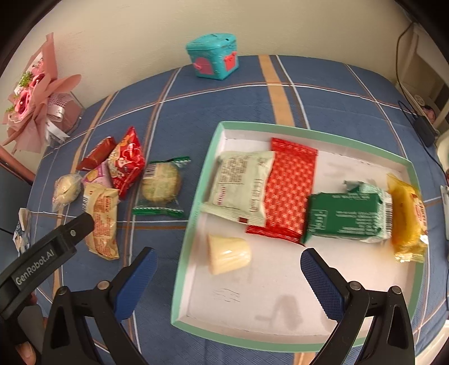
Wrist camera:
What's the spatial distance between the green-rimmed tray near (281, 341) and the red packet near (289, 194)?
15.6 cm.
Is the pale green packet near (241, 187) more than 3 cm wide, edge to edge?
Yes.
